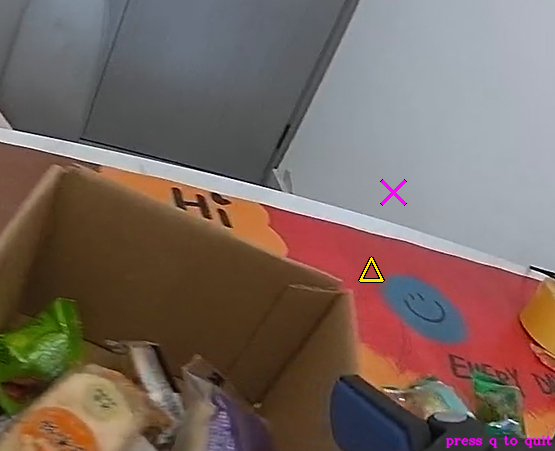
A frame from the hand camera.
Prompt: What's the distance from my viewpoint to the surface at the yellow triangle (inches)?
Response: 22.1 inches

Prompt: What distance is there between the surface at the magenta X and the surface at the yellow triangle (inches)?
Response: 43.0 inches

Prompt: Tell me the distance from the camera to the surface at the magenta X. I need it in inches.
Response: 63.8 inches

